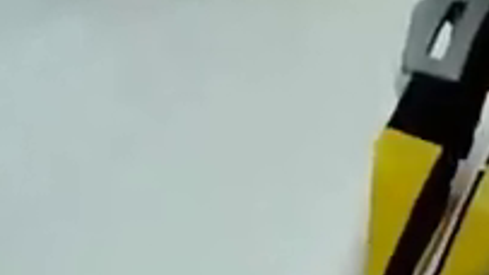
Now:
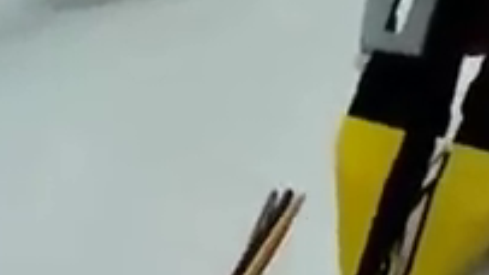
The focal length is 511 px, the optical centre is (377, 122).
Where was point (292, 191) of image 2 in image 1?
hidden
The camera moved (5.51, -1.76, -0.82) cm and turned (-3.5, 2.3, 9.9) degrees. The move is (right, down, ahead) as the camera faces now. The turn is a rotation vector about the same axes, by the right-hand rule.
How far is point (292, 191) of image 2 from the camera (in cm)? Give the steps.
In image 1: hidden, so can't triangulate
Depth by eye ≈ 20.6 cm
